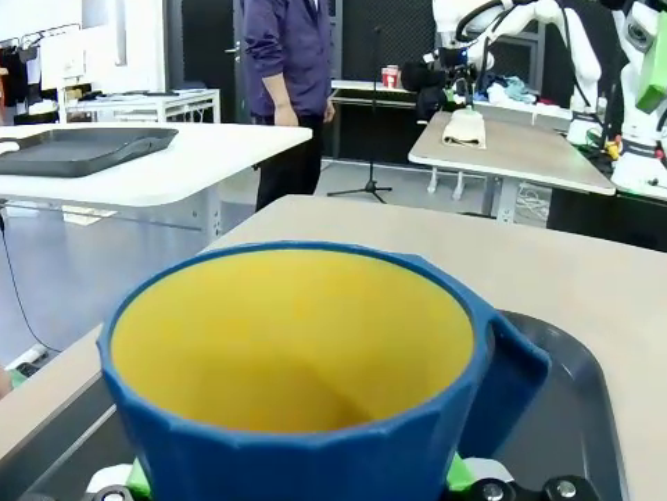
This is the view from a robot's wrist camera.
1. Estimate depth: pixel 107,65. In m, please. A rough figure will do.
Pixel 107,65 sits about 3.61 m away.
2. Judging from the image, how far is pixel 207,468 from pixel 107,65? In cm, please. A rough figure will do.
roughly 426 cm
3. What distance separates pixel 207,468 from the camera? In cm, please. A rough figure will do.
The depth is 7 cm.
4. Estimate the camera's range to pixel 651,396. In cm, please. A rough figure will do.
Looks like 26 cm.
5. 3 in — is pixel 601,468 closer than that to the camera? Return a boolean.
false
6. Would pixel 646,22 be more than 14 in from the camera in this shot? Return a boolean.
false
